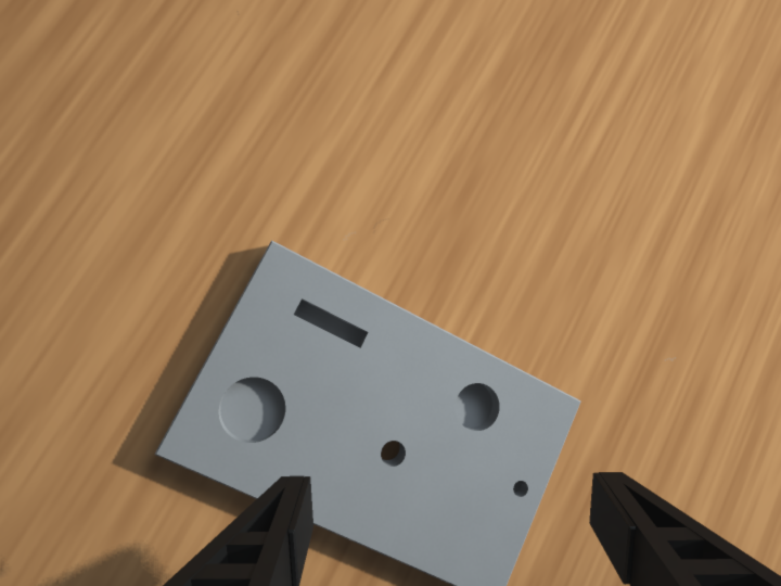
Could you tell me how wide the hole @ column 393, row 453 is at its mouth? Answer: 0.8 centimeters
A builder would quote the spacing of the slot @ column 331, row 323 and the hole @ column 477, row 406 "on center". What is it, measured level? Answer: 5.2 centimeters
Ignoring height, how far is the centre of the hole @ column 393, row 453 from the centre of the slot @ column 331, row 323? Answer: 4.2 centimeters
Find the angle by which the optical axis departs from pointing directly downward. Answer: 13 deg
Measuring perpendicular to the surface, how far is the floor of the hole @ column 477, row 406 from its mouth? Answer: 0.6 centimeters
